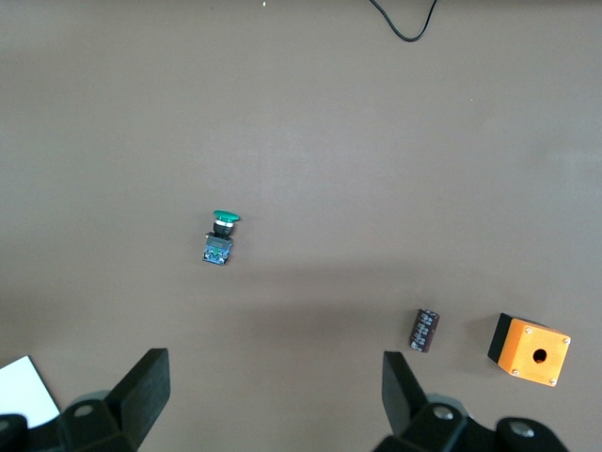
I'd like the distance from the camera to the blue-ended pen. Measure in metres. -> I'd need a view that shows the blue-ended pen, and this one doesn't.
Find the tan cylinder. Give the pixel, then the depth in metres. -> I don't see any tan cylinder in this image.
Under 0.4 m from the camera, the dark cylinder? -> no
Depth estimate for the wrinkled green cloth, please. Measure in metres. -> I don't see any wrinkled green cloth in this image.
